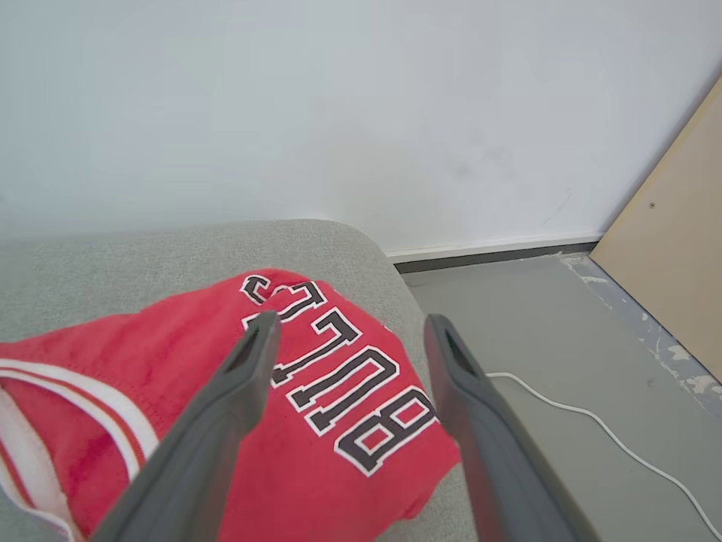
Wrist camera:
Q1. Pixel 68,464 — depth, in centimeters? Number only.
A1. 17.3

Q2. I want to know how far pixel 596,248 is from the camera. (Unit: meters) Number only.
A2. 1.125

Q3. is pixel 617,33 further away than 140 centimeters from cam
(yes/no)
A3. No.

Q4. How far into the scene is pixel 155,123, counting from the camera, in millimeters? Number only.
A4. 521

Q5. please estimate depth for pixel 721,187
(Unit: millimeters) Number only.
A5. 811

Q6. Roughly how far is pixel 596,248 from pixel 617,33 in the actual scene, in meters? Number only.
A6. 0.652

